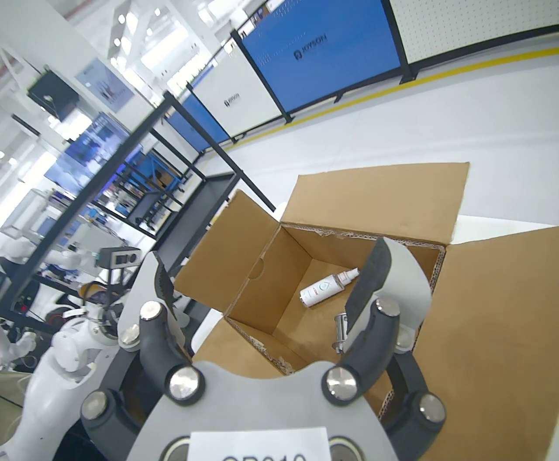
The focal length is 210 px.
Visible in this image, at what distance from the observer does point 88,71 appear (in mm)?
2751

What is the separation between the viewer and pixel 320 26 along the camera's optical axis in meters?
1.781

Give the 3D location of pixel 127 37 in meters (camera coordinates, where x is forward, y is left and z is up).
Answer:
(3.506, 2.702, 3.511)

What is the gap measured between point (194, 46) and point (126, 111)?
1941mm

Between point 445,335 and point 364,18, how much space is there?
7.986 ft

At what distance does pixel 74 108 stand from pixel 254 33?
298.9 centimetres

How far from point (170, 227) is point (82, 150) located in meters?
3.582

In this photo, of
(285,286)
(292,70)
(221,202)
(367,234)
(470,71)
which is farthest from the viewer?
(292,70)

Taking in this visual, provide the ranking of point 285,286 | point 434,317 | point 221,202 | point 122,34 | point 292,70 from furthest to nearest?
1. point 122,34
2. point 292,70
3. point 221,202
4. point 285,286
5. point 434,317

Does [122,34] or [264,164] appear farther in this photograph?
[122,34]

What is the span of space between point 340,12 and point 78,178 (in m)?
4.167

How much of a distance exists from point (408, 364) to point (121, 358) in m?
0.102

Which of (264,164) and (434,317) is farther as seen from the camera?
(264,164)

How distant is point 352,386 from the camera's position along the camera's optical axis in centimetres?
5.4

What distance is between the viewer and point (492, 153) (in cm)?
101.3

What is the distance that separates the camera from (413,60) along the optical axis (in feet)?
5.696

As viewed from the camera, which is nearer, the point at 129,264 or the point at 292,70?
the point at 129,264

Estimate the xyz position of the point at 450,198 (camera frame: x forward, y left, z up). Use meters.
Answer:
(0.258, -0.223, 0.038)

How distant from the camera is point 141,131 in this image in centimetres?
62.0

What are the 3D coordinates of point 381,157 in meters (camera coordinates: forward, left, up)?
(1.478, -0.754, 0.504)

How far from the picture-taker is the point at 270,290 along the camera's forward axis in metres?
0.467

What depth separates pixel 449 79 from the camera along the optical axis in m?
1.477

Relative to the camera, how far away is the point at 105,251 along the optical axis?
347mm
